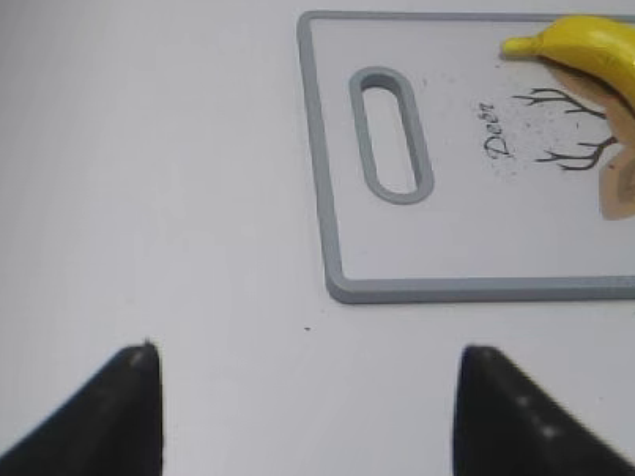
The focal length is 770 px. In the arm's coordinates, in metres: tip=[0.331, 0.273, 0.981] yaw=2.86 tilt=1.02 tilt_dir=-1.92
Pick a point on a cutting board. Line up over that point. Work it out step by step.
Cutting board: pixel (331, 158)
Going straight down, the gripper lands: below the image
Gap right in the image ≈ 0.040 m
Gap up in the image ≈ 0.244 m
Image right, in the arm's axes = (cos(yaw), sin(yaw)) = (cos(2.86), sin(2.86)) = (-0.961, 0.278)
Image up, in the arm's axes = (-sin(yaw), cos(yaw)) = (-0.278, -0.961)
Move = gap right * image right + gap up * image up = 0.040 * (-0.961, 0.278) + 0.244 * (-0.278, -0.961) = (-0.106, -0.223) m
Goal = tip + move = (0.331, 0.273) + (-0.106, -0.223) = (0.225, 0.050) m
Distance to move = sqrt((-0.106)^2 + (-0.223)^2) = 0.247 m
Lined up before moving (within 0.02 m)? 0.247 >= 0.02, so no
